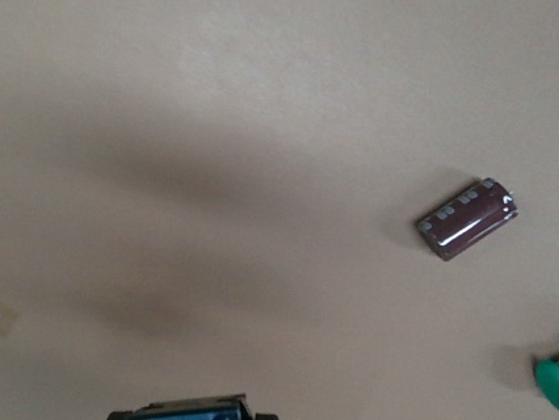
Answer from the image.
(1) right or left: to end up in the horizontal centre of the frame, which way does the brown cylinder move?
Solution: left
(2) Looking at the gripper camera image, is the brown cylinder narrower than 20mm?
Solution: no
